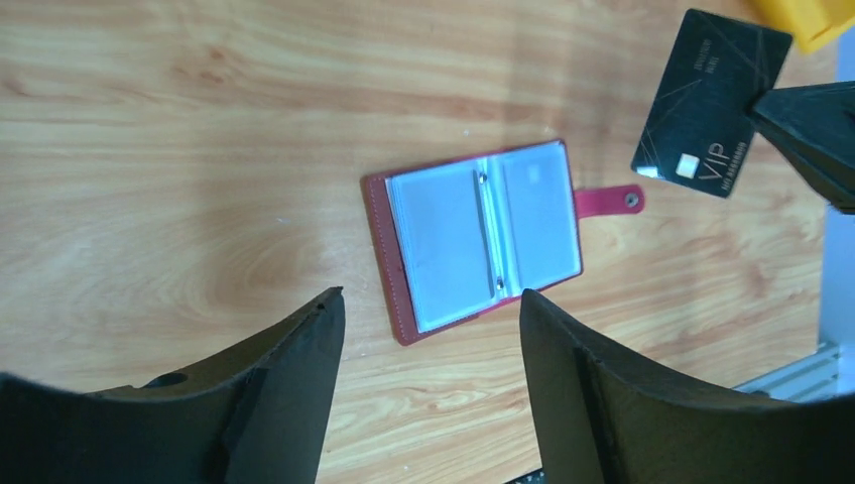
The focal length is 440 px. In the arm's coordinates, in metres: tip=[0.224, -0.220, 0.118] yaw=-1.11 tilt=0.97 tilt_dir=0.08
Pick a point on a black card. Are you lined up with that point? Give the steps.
Black card: pixel (728, 54)
Spot straight below the gripper: (338, 272)
Offset right in the picture ≈ 0.161 m
Offset up in the picture ≈ 0.113 m
Picture right, in the arm's axes = (cos(yaw), sin(yaw)) = (cos(-1.11), sin(-1.11)) = (0.445, -0.896)
Picture up, in the arm's axes = (-sin(yaw), cos(yaw)) = (0.896, 0.445)
Move = offset right × picture right + offset up × picture up = 0.161 × (0.445, -0.896) + 0.113 × (0.896, 0.445) = (0.173, -0.094) m
Target = tip + move = (0.224, -0.220) + (0.173, -0.094) = (0.397, -0.314) m
Distance to move = √(0.173² + (-0.094)²) = 0.197 m
Lined up (within 0.02 m)? 0.197 ≥ 0.02, so no
